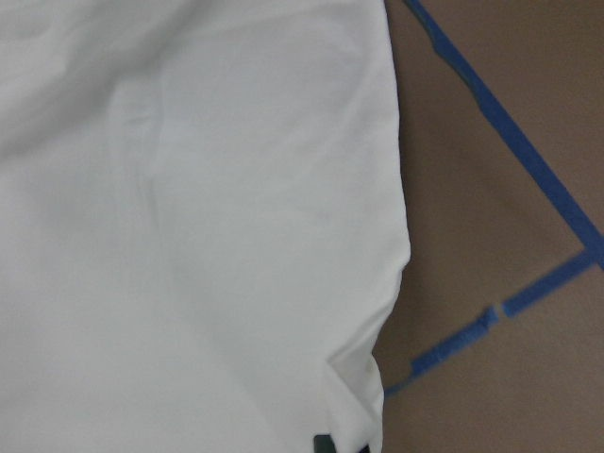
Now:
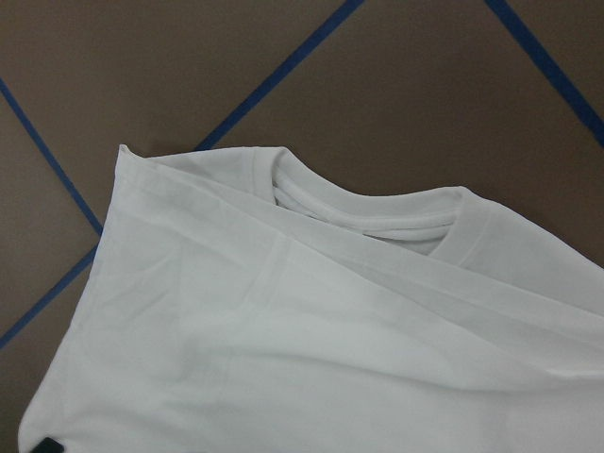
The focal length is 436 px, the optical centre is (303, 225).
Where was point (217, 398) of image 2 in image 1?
out of view
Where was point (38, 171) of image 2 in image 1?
out of view
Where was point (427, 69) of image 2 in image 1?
out of view
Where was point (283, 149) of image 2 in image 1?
out of view
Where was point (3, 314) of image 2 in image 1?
out of view
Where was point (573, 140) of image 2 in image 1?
out of view
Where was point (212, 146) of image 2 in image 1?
out of view
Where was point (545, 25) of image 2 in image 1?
out of view
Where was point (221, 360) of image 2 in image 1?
out of view
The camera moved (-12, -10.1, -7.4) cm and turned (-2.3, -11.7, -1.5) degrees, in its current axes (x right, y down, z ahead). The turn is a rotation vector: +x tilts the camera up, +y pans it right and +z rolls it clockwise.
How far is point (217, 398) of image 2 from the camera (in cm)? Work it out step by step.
Same point in image 1: out of view, so can't triangulate
Depth ~ 39.3 cm
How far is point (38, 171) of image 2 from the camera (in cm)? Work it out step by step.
Same point in image 1: out of view, so can't triangulate
Depth ~ 45.8 cm
